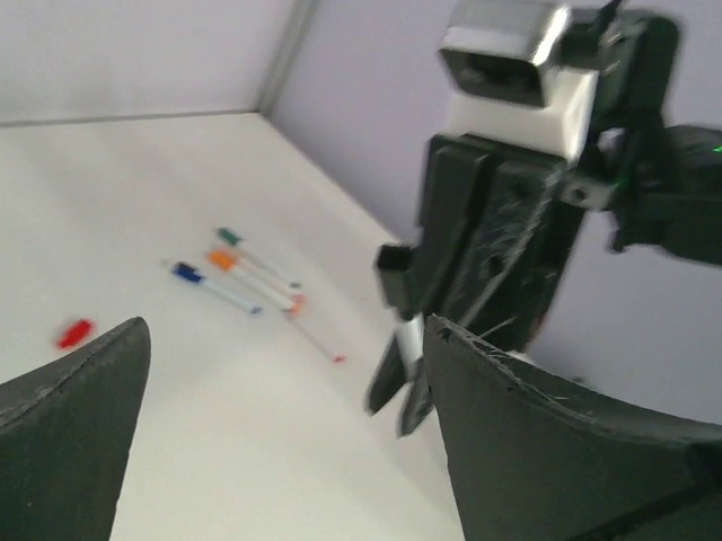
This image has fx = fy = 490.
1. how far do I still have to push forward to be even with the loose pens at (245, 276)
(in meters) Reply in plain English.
Roughly 0.278 meters.
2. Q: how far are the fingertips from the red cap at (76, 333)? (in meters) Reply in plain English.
The gap is 0.339 meters.
